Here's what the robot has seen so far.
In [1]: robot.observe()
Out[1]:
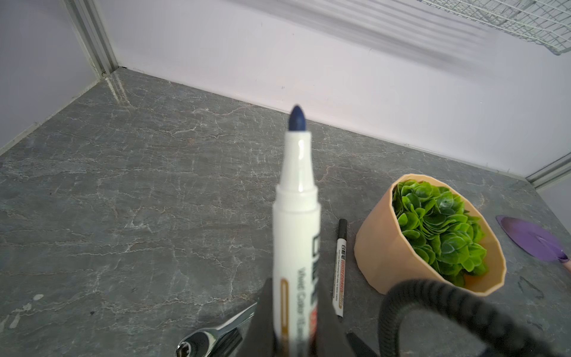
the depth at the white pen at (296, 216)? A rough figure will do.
The depth is 0.05 meters.
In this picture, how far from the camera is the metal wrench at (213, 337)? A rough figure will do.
About 0.21 meters.
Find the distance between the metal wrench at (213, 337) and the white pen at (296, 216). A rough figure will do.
Just about 0.24 meters.
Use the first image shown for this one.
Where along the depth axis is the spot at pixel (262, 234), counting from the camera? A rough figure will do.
It's 0.30 meters away.
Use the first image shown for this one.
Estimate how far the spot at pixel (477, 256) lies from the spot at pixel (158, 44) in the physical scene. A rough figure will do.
Around 0.64 meters.
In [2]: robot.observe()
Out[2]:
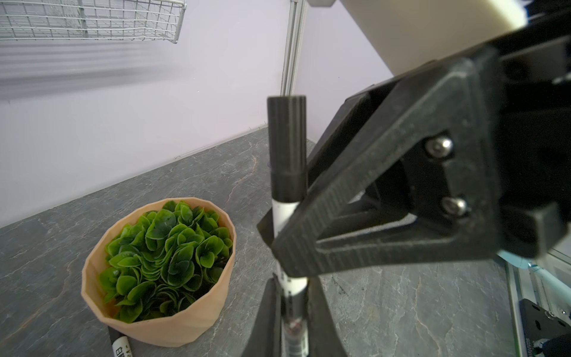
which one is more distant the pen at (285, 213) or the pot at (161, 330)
My answer is the pot.
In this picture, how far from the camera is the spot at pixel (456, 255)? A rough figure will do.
0.07 meters, roughly.
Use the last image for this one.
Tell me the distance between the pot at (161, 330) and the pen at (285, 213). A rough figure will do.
Somewhere around 0.19 meters.
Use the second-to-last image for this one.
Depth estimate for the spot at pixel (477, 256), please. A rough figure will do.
Approximately 0.23 meters.
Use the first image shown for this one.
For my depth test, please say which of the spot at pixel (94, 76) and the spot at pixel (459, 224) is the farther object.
The spot at pixel (94, 76) is farther.
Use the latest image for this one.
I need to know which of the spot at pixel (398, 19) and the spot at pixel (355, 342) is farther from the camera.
The spot at pixel (355, 342), it's more distant.
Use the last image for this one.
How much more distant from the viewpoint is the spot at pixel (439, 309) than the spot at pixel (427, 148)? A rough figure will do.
The spot at pixel (439, 309) is farther by 0.27 meters.
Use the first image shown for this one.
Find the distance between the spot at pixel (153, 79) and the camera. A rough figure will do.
It's roughly 0.45 meters from the lens.
